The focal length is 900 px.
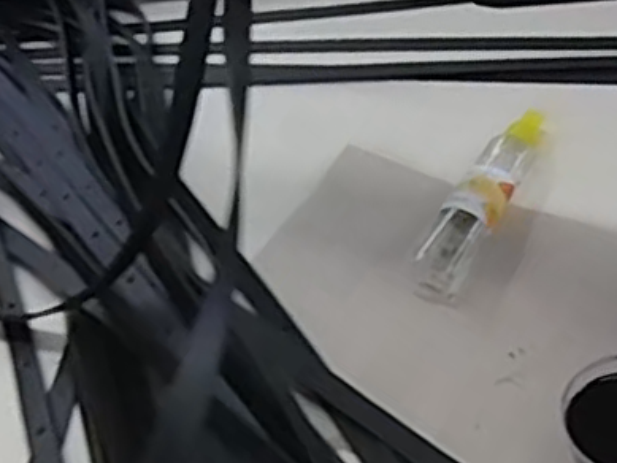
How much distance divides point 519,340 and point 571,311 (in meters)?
0.03

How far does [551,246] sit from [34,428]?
1.011 ft

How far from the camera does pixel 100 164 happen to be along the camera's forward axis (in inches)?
25.22

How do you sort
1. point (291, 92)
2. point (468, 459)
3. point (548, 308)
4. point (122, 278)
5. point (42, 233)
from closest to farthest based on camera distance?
point (468, 459), point (548, 308), point (122, 278), point (42, 233), point (291, 92)

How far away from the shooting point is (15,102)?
0.73 meters

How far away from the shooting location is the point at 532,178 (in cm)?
59.6

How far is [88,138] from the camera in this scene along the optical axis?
0.66m

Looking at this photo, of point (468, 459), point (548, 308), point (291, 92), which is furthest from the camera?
point (291, 92)

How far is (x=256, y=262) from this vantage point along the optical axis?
1.854 ft

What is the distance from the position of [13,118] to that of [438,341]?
0.39 metres

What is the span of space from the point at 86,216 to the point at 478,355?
0.28 m

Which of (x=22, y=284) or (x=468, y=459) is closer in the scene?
(x=468, y=459)

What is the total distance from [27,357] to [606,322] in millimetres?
335

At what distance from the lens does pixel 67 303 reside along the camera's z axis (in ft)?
1.86

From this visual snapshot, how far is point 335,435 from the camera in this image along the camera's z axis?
477mm

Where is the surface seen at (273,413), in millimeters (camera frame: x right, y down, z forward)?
(-16, 90, 461)

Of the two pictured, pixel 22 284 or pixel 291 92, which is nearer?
pixel 22 284

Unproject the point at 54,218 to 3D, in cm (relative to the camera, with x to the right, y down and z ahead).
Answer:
(-16.5, -1.0, 61.7)

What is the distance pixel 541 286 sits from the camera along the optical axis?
0.52 m

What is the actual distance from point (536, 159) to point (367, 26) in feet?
0.78

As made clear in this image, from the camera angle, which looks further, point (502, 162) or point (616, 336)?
point (502, 162)

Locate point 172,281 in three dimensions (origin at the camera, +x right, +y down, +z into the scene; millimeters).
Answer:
(-77, 28, 536)

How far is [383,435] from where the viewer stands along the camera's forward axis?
461 millimetres
